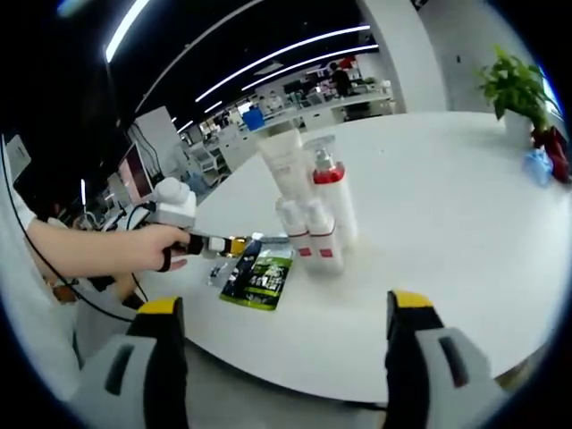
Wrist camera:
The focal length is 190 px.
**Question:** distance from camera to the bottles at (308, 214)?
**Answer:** 20.1 centimetres

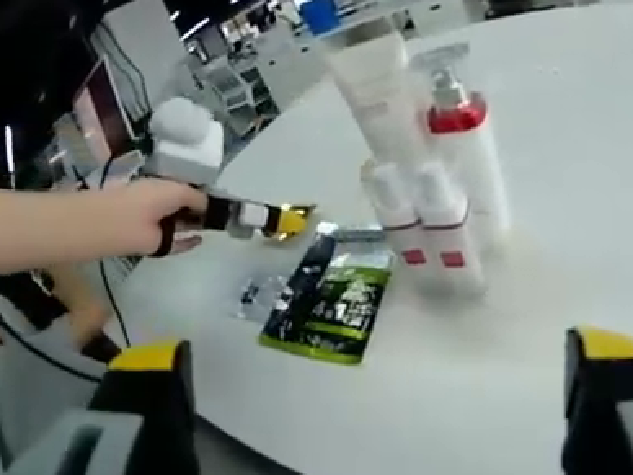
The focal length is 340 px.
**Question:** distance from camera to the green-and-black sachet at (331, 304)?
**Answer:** 30.3 centimetres

